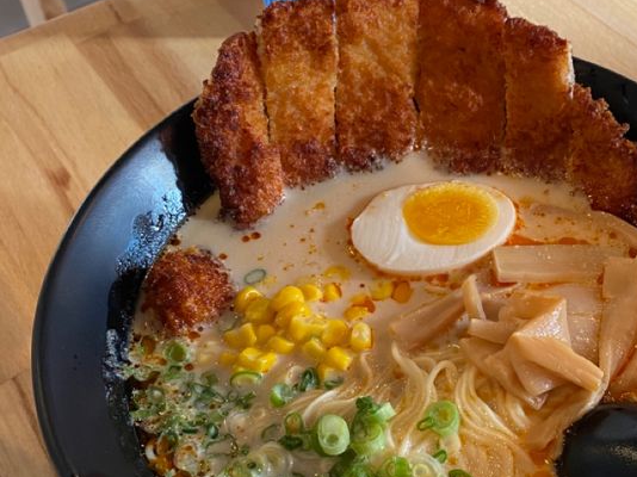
The true length of the soft boiled egg half @ (432, 227), not its pixel size, is 56 millimeters.
